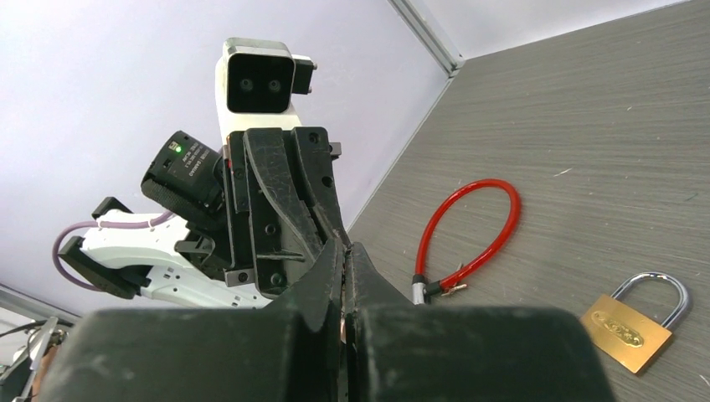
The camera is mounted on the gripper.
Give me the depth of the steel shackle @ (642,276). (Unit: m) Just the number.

0.371

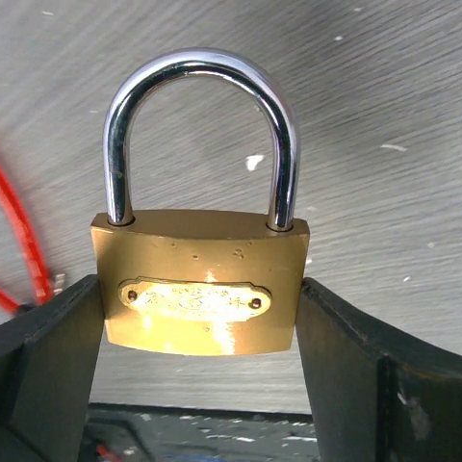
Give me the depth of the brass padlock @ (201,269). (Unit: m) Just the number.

0.128

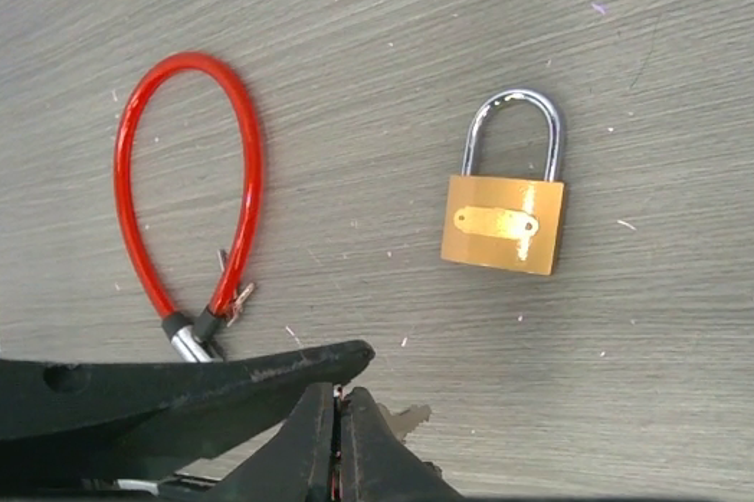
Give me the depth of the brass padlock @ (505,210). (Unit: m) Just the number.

0.345

